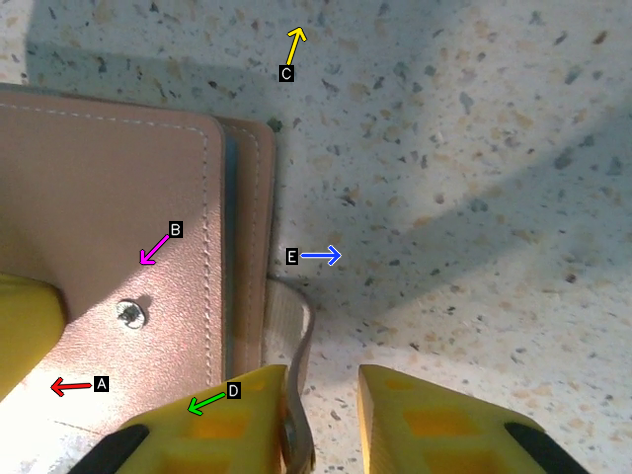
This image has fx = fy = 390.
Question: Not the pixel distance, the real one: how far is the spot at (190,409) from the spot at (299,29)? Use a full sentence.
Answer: A straight line from the spot at (190,409) to the spot at (299,29) would be 3.1 in long.

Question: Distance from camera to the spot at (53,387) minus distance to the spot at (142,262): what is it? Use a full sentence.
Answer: The distance from the camera to the spot at (53,387) minus the distance to the spot at (142,262) comes out to 1.1 in.

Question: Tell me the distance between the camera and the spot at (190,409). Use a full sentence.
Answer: The depth of the spot at (190,409) is 2.7 in.

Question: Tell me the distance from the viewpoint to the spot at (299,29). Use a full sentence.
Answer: Seen from the camera, the spot at (299,29) lies at a depth of 3.2 in.

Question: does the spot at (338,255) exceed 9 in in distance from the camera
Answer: No

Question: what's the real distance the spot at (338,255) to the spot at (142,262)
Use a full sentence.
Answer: The segment joining the spot at (338,255) and the spot at (142,262) has a length of 1.9 in.

